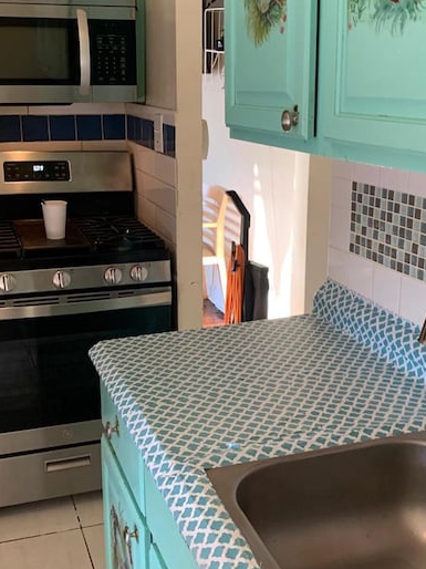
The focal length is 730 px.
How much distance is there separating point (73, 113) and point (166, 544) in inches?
84.7

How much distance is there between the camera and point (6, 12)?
7.95 ft

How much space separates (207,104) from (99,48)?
6.03 ft

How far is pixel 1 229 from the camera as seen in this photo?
9.17ft

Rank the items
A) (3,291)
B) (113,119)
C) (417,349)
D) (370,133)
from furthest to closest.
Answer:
1. (113,119)
2. (3,291)
3. (417,349)
4. (370,133)

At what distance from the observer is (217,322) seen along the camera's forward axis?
4.71 m

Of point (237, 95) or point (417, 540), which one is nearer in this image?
point (417, 540)

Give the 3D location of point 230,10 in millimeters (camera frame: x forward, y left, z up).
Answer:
(1541, -38, 581)

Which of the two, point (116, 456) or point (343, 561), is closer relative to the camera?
point (343, 561)

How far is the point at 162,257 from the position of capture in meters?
2.58

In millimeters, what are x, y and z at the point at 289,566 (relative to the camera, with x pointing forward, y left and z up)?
(1201, -124, -456)

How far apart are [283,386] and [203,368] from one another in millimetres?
194

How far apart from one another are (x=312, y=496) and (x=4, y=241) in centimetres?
169

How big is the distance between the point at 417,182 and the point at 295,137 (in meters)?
0.32

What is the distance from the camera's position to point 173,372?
5.13ft

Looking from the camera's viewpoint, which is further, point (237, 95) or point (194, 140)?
point (194, 140)

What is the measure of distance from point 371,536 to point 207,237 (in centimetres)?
351

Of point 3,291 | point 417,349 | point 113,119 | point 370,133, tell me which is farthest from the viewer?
point 113,119

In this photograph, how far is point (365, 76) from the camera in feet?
3.62

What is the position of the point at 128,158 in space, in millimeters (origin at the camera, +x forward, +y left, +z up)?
(3068, 353, 528)

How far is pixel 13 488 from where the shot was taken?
103 inches

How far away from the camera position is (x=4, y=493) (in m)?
2.60

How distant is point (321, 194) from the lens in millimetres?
2982
